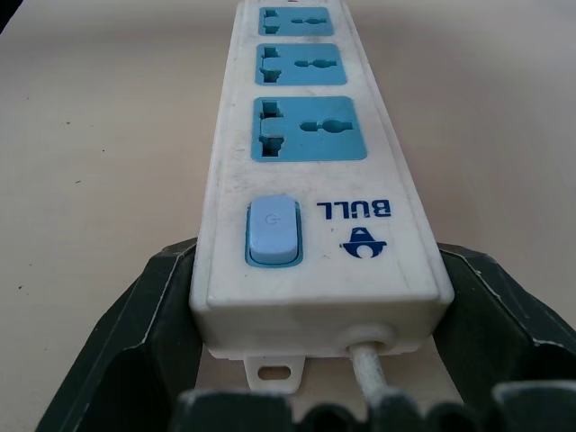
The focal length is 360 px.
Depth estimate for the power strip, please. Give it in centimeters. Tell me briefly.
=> From the lens, the power strip is about 7.4 cm away.
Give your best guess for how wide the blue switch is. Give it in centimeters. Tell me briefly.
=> The span of the blue switch from edge to edge is 1.0 cm.
